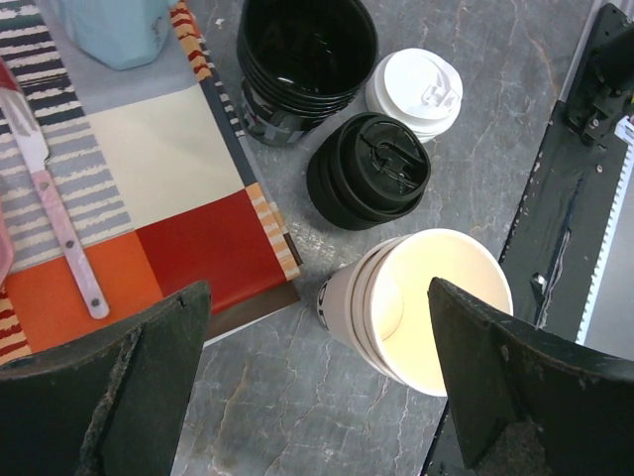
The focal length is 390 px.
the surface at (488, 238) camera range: 40.0 cm
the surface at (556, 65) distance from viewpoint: 46.9 cm
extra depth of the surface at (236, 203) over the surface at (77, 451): 24.9 cm
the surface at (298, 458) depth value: 31.3 cm
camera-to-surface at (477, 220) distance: 39.9 cm
